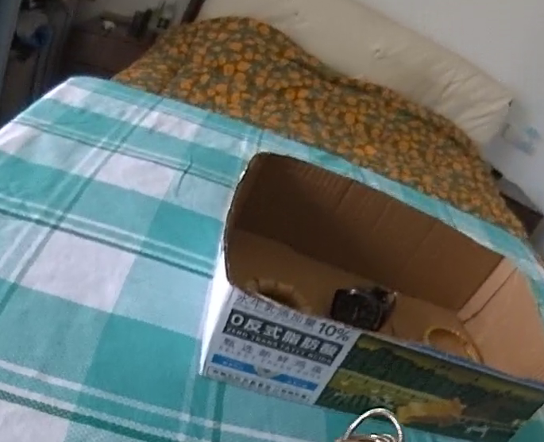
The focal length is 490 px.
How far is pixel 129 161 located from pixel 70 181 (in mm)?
91

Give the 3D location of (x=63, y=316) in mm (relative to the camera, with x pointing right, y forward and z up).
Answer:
(-151, 326, -58)

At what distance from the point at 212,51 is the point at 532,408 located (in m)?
1.96

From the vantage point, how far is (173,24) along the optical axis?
7.900ft

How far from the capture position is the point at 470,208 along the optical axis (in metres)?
1.91

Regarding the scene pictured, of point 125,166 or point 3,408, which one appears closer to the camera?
point 3,408

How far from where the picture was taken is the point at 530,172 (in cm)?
278.9

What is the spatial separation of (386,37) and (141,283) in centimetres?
221.1

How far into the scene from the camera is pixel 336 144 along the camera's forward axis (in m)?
1.86

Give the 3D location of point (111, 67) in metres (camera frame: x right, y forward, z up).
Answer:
(-0.818, 2.284, 0.788)

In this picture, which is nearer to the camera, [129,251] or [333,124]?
[129,251]

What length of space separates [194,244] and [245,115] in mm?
1354

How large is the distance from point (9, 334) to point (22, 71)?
81.46 inches

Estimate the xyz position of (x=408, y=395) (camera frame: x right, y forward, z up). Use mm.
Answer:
(97, 327, -125)

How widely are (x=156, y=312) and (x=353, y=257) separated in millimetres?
224

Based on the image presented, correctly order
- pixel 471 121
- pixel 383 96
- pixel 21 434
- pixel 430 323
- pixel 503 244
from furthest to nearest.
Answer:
pixel 471 121 > pixel 383 96 > pixel 503 244 > pixel 430 323 > pixel 21 434

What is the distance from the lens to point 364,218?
18.95 inches

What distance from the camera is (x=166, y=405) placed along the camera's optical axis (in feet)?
0.97

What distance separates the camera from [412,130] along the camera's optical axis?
2.25 meters

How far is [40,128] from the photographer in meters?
0.54

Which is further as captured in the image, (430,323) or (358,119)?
(358,119)

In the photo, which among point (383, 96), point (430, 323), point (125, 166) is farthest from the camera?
point (383, 96)

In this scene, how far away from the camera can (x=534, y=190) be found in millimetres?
2840
